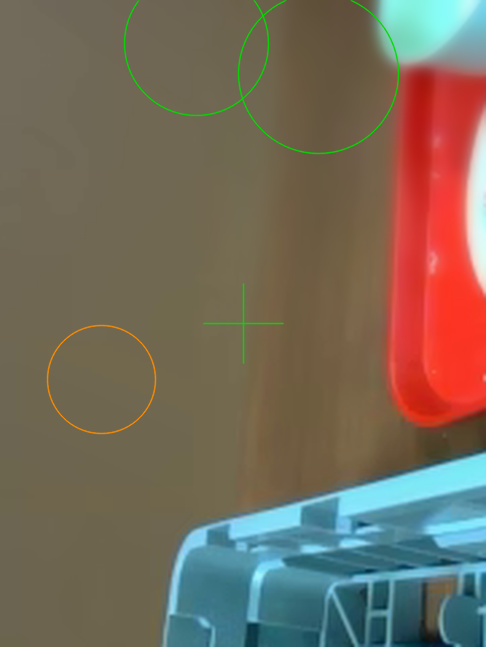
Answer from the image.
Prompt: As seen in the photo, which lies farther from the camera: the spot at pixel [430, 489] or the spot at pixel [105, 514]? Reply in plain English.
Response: The spot at pixel [105, 514] sits farther back.

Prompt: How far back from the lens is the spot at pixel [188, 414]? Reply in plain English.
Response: Somewhere near 24.7 in.

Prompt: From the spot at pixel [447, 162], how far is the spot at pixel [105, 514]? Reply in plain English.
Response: Approximately 12.1 in.

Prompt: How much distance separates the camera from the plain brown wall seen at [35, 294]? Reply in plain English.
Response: That's 23.9 in.

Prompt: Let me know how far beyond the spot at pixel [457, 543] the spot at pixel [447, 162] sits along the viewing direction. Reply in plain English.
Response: Around 6.9 in, I think.

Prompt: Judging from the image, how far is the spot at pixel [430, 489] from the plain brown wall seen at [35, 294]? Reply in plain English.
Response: Around 16.2 in.

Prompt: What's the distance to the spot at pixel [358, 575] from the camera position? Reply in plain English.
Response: 16.5 in from the camera.

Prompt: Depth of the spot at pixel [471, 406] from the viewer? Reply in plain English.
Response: It's roughly 15.1 in from the lens.

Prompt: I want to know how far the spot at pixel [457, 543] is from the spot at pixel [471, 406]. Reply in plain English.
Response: ~4.0 in

